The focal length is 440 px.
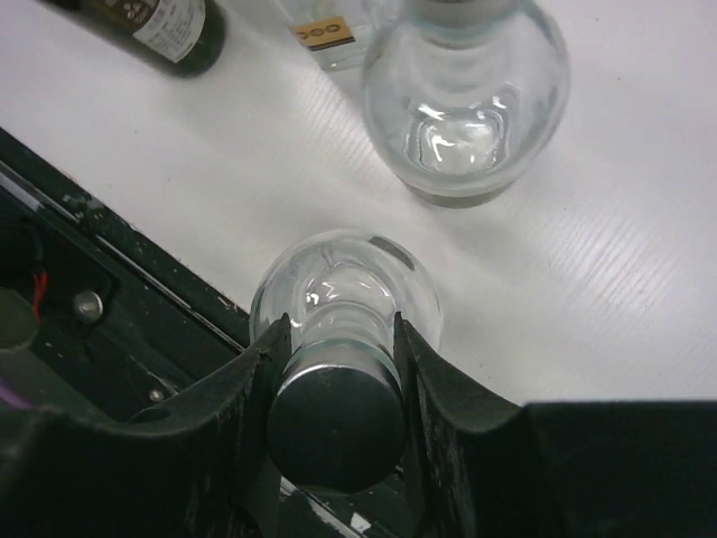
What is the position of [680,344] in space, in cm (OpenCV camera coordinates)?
(22.1, 5.1, 30.1)

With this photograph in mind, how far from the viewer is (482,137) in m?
0.17

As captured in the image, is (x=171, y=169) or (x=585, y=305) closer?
(x=585, y=305)

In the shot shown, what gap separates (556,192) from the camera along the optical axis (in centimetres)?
31.2

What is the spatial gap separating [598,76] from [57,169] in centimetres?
45.7

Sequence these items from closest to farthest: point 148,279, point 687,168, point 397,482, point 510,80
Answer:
point 510,80, point 687,168, point 397,482, point 148,279

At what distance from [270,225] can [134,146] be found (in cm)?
14.4

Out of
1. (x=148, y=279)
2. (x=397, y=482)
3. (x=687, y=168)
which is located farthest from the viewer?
(x=148, y=279)

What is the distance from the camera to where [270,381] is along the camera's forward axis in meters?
0.11

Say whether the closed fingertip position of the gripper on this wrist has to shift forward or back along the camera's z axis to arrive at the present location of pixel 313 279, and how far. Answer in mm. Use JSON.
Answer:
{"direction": "forward", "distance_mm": 38}

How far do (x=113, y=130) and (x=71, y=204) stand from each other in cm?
8.2

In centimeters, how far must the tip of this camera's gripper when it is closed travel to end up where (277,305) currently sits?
5.0

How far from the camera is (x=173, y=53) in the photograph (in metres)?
0.32

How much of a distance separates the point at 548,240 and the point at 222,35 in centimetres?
30.0

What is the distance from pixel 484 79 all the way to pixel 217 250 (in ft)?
0.92

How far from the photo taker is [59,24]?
0.39 m

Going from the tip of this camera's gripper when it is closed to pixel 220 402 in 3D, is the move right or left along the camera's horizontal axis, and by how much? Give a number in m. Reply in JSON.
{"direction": "left", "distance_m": 0.020}

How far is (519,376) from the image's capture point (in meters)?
0.33

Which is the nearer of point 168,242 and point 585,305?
point 585,305

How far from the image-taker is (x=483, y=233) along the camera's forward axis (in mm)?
324

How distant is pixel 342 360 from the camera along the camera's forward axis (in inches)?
4.24

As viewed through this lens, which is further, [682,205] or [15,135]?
[15,135]

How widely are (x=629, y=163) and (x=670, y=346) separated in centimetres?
13.1

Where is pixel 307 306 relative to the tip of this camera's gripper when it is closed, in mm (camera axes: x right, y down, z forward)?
(-17, -5, 35)

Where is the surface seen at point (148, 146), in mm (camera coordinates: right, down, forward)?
(-184, -108, 377)

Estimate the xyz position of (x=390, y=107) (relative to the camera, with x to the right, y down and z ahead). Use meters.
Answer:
(0.012, -0.068, 0.181)

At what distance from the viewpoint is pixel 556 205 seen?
31.2cm
